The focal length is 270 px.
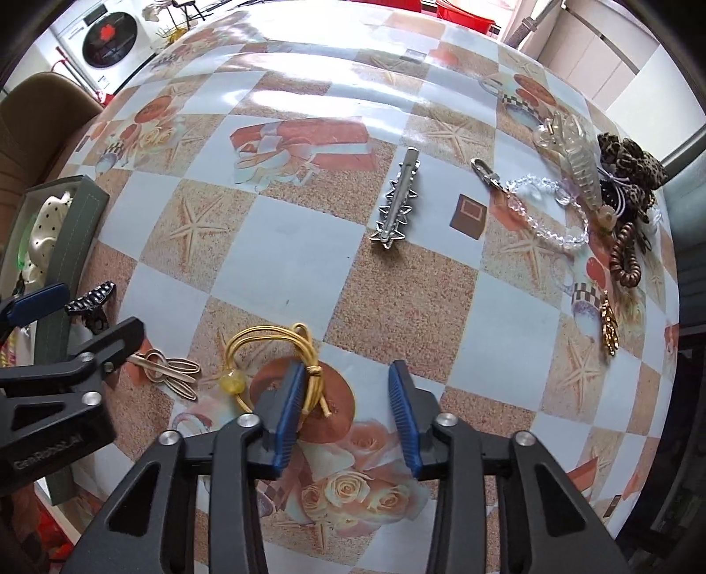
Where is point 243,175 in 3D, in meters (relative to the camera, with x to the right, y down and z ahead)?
(-0.063, -0.078, 0.147)

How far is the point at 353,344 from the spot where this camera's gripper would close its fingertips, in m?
0.016

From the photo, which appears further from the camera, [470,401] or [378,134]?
[378,134]

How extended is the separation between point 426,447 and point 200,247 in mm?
149

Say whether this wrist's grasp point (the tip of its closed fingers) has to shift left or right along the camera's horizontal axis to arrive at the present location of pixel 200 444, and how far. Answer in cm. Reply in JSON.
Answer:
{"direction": "left", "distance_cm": 4.7}

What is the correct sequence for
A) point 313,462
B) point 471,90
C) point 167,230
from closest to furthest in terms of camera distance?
point 313,462 < point 167,230 < point 471,90

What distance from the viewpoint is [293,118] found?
156mm

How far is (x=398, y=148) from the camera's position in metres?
0.150

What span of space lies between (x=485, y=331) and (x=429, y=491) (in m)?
0.092

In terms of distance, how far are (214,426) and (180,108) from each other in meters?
0.258

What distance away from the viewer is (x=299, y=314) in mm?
132

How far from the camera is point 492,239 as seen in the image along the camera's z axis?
5.47 inches

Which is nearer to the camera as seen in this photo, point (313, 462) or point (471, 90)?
point (313, 462)

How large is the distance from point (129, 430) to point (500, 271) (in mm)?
250

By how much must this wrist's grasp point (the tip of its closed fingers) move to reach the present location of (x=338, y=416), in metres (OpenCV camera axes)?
(-0.005, 0.019, -0.006)

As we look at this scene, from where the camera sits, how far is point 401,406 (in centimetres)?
9.5

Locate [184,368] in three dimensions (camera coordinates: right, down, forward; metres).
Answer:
(-0.088, 0.036, 0.127)

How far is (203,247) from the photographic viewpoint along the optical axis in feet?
0.456

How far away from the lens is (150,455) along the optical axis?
5.5 centimetres

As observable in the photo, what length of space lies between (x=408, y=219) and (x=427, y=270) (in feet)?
0.098

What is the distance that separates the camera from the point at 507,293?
0.438 ft

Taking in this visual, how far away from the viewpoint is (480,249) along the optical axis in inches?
5.43

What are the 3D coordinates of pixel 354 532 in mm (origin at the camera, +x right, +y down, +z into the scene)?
(5, 128, 110)

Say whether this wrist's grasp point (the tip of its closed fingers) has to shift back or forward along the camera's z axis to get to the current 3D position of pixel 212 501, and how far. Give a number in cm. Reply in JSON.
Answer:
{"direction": "back", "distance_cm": 8.4}

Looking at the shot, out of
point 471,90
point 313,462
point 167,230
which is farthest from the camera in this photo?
point 471,90
